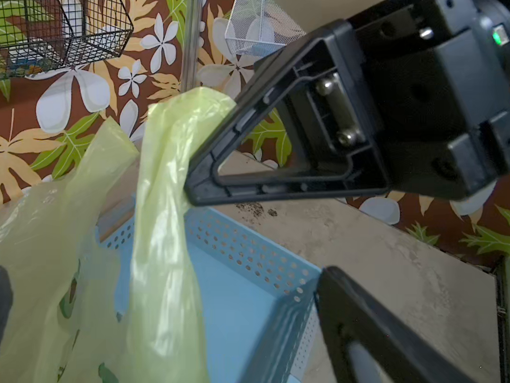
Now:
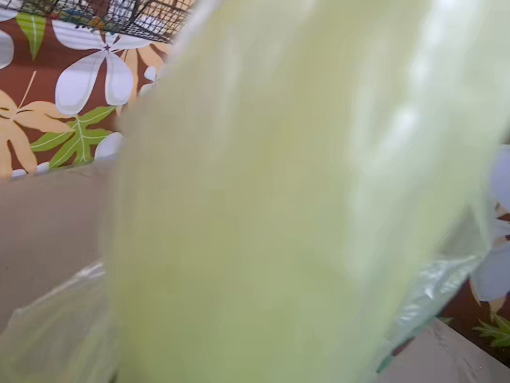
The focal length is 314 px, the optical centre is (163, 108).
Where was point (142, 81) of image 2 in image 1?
[118, 82]
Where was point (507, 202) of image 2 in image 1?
hidden
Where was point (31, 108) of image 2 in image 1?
[19, 137]
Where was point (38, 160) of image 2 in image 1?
[41, 176]
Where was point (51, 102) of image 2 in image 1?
[36, 127]
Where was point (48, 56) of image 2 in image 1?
[20, 93]
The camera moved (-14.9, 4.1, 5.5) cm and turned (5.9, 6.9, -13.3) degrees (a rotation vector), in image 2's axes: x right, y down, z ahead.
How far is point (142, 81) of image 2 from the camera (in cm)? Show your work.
Match in image 1: (118, 82)
Lens distortion: small
Without the rotation = (118, 82) rotated by (-5.9, -6.9, 13.3) degrees = (83, 100)
Disparity in x = 83 − 142 = -59 px
Pixels from centre = 83 − 163 = -80 px
Depth = (focal length × move right − pixels from centre × move ahead) ÷ disparity = (314 × (-14.9) − (-80) × 5.5) ÷ (-59) = (-4678.6 − (-440)) ÷ (-59) = -4238.6 ÷ (-59) = 71.8 cm
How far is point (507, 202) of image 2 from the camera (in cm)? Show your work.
Match in image 1: hidden, so can't triangulate
Depth ≈ 53.1 cm
